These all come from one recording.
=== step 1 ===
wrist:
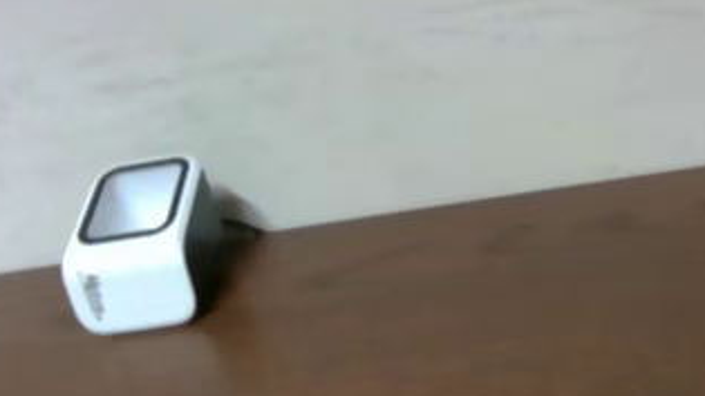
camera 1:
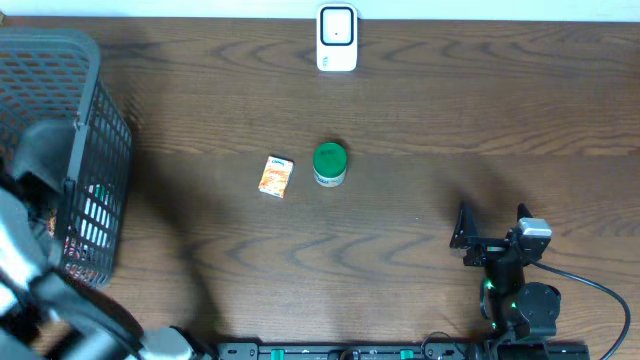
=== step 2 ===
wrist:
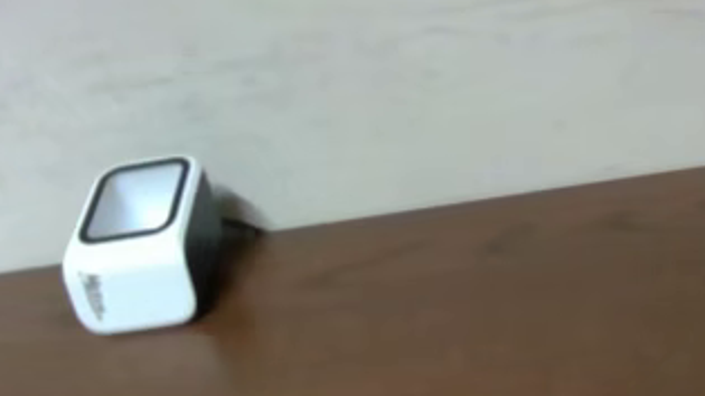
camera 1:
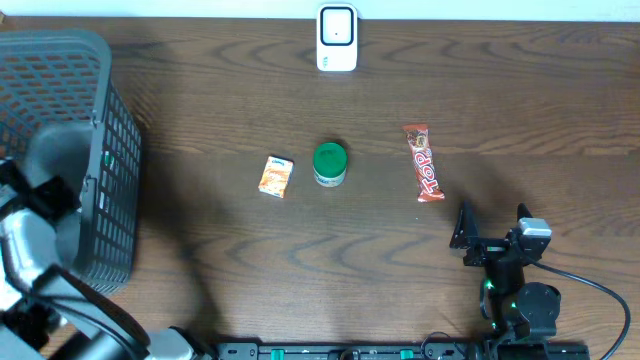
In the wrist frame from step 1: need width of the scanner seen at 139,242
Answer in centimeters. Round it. 12cm, roughly.
